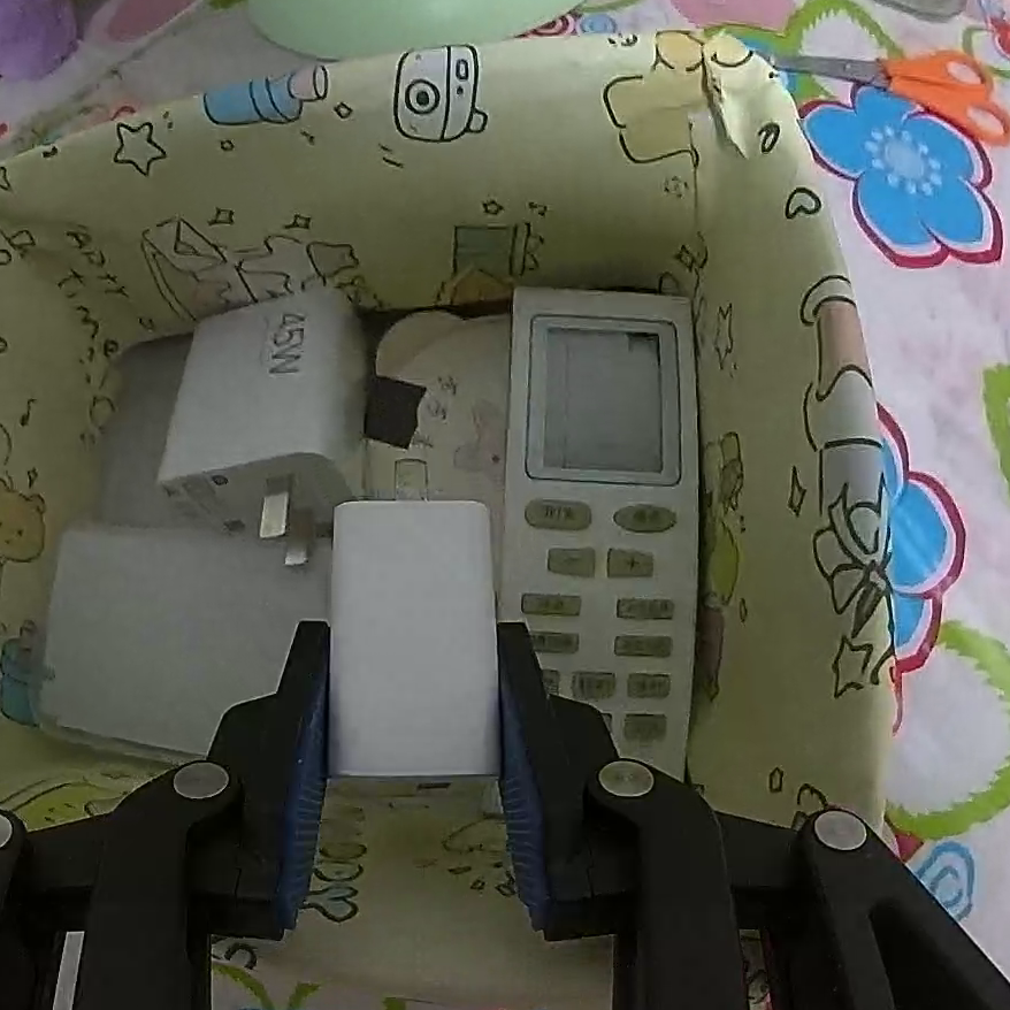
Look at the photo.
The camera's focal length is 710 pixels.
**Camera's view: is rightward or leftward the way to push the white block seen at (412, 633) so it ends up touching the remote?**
rightward

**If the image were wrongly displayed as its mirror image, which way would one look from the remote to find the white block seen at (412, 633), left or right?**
right

